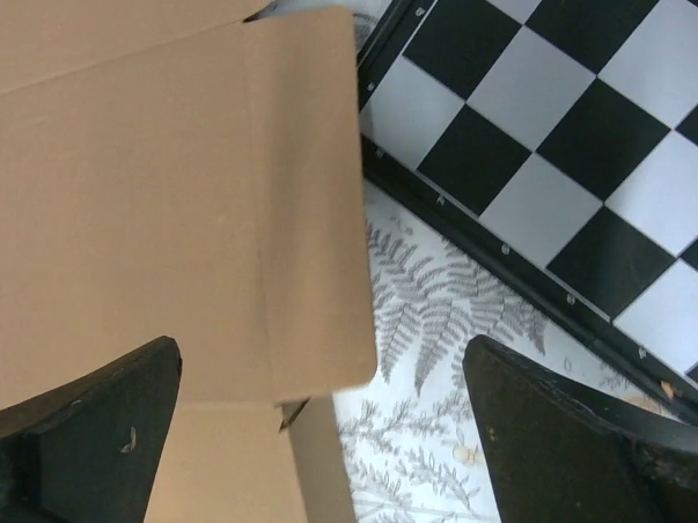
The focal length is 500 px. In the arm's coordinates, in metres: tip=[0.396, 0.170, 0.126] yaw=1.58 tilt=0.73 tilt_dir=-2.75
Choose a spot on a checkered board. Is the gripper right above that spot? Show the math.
Checkered board: pixel (590, 124)
Spot straight below the gripper: (369, 299)
Gap right in the image ~ 0.082 m
Gap up in the image ~ 0.068 m
Image right, in the arm's axes = (cos(yaw), sin(yaw)) = (cos(1.58), sin(1.58)) = (-0.009, 1.000)
Image up, in the arm's axes = (-sin(yaw), cos(yaw)) = (-1.000, -0.009)
Move = gap right * image right + gap up * image up = 0.082 * (-0.009, 1.000) + 0.068 * (-1.000, -0.009) = (-0.069, 0.081) m
Goal = tip + move = (0.396, 0.170) + (-0.069, 0.081) = (0.327, 0.251) m
Length of the move = sqrt((-0.069)**2 + 0.081**2) = 0.106 m
Lined up (within 0.02 m)? 0.106 >= 0.02, so no
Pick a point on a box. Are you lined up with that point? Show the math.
Box: pixel (103, 201)
Spot straight below the gripper: (369, 299)
Gap right in the image ~ -0.150 m
Gap up in the image ~ 0.036 m
Image right, in the arm's axes = (cos(yaw), sin(yaw)) = (cos(1.58), sin(1.58)) = (-0.009, 1.000)
Image up, in the arm's axes = (-sin(yaw), cos(yaw)) = (-1.000, -0.009)
Move = gap right * image right + gap up * image up = -0.150 * (-0.009, 1.000) + 0.036 * (-1.000, -0.009) = (-0.035, -0.150) m
Goal = tip + move = (0.396, 0.170) + (-0.035, -0.150) = (0.361, 0.020) m
Length of the move = sqrt((-0.035)**2 + (-0.150)**2) = 0.154 m
Lined up (within 0.02 m)? 0.154 >= 0.02, so no
